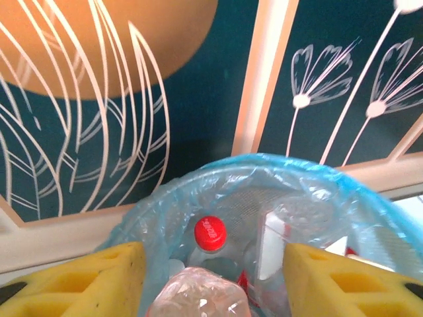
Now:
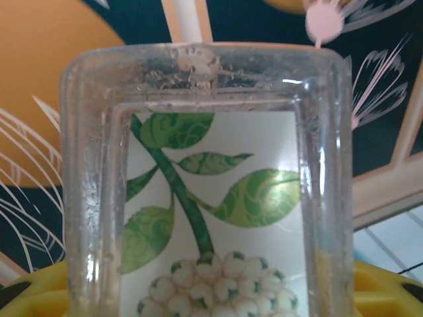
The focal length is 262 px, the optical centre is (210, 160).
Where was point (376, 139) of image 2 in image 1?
[389, 131]
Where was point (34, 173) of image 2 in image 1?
[48, 76]
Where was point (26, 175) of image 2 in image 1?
[37, 76]
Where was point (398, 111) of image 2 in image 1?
[419, 108]
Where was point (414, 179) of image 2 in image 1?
[396, 177]
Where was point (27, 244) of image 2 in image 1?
[12, 164]
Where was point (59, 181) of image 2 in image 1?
[75, 95]
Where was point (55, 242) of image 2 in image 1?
[46, 168]
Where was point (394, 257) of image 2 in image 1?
hidden
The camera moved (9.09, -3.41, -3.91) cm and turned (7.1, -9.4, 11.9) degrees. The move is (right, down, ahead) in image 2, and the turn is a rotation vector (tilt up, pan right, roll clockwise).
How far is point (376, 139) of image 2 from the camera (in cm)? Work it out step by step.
Match in image 1: (389, 131)
Lens distortion: small
Without the rotation = (389, 131) rotated by (-7.1, 9.4, -11.9) degrees = (448, 116)
Disparity in x = 448 - 376 = 72 px
Pixels from centre = 448 - 210 = 238 px
Depth = (focal length · move right - pixels from centre · move ahead) / disparity = (262 · 9.09 - 238 · (-3.91)) / 72 = (2381.58 - (-930.58)) / 72 = 3312.16 / 72 = 46.0 cm
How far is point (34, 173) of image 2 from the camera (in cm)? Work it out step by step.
Match in image 1: (48, 76)
Lens distortion: small
Without the rotation = (48, 76) rotated by (-7.1, 9.4, -11.9) degrees = (96, 143)
Disparity in x = 96 - 34 = 62 px
Pixels from centre = 96 - 210 = -114 px
Depth = (focal length · move right - pixels from centre · move ahead) / disparity = (262 · 9.09 - (-114) · (-3.91)) / 62 = (2381.58 - 445.74) / 62 = 1935.84 / 62 = 31.2 cm
